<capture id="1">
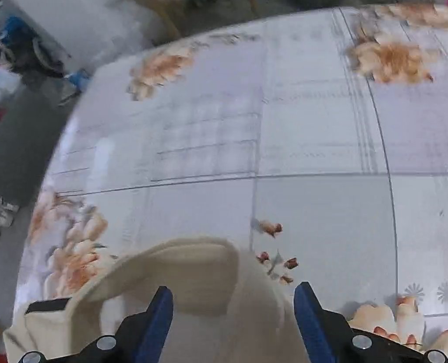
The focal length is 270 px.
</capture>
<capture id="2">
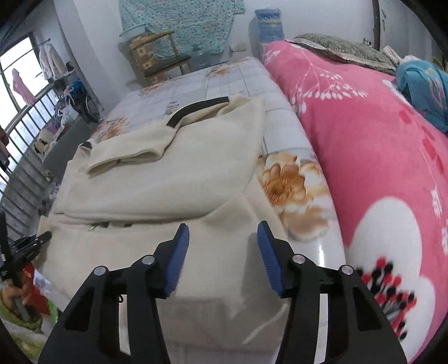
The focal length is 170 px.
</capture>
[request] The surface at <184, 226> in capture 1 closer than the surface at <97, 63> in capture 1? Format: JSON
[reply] {"result": true}
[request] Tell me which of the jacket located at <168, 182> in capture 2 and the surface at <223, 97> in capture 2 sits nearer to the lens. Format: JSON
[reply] {"result": "jacket located at <168, 182> in capture 2"}
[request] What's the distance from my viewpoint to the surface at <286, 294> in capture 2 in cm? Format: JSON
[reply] {"result_cm": 6.2}
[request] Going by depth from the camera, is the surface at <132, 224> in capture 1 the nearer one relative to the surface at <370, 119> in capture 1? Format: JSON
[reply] {"result": false}
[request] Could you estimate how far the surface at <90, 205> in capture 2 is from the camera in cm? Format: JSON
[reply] {"result_cm": 21.4}
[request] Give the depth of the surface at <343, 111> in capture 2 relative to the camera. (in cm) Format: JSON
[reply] {"result_cm": 19.9}
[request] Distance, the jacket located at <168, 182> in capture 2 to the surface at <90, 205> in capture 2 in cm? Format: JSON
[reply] {"result_cm": 15.1}
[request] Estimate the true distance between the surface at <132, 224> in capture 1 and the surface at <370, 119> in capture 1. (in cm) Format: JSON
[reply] {"result_cm": 21.9}
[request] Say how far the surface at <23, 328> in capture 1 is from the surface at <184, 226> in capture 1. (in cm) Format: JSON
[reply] {"result_cm": 22.8}
